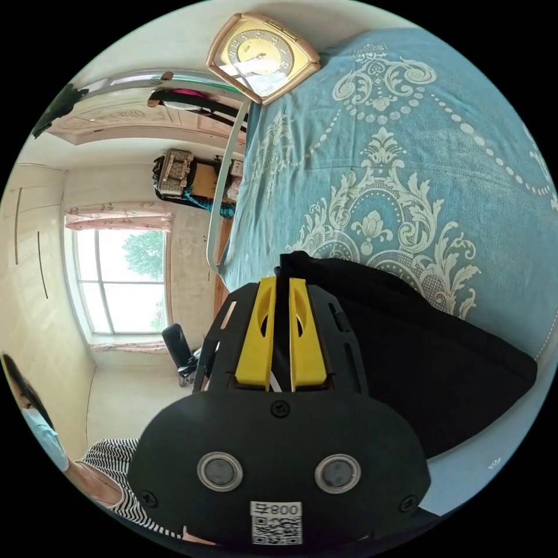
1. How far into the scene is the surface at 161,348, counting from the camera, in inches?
That's 95.9 in.
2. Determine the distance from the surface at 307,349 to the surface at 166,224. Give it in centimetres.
They're about 250.4 cm apart.
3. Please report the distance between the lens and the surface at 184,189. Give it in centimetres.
Approximately 130.8 cm.
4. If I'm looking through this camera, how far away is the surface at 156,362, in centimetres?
That's 249.5 cm.
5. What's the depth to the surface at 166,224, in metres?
That's 1.827 m.
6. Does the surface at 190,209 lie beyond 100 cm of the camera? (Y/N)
Y
